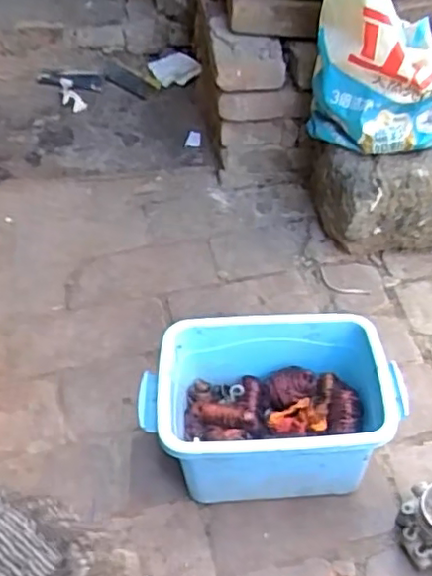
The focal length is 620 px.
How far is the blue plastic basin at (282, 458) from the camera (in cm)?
75.5
